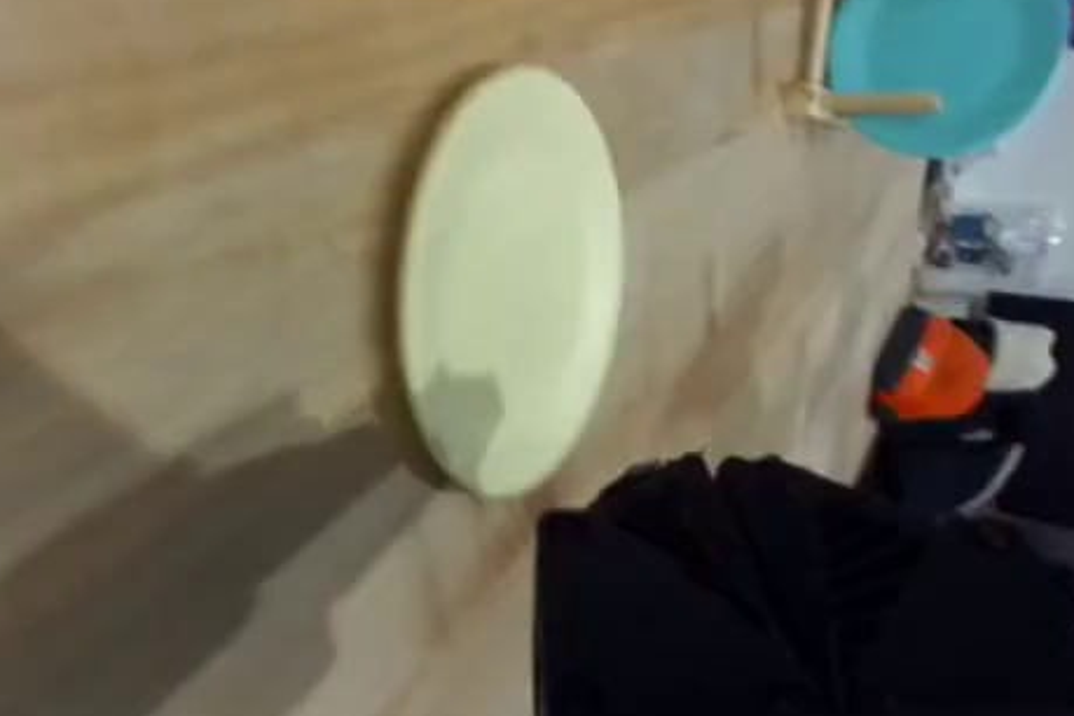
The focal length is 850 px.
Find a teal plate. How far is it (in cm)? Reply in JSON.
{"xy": [962, 40], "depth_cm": 44.9}
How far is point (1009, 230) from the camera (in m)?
2.320
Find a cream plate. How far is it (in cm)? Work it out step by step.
Pixel: (511, 277)
Edges: (511, 69), (511, 494)
Size in the image = 494 - 69 = 425 px
Actual size ≈ 11.7 cm
Depth = focal length × actual size / size in the image = 850 × 11.7 / 425 = 23.4 cm
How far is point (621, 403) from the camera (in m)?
0.328
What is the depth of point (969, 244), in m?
2.377
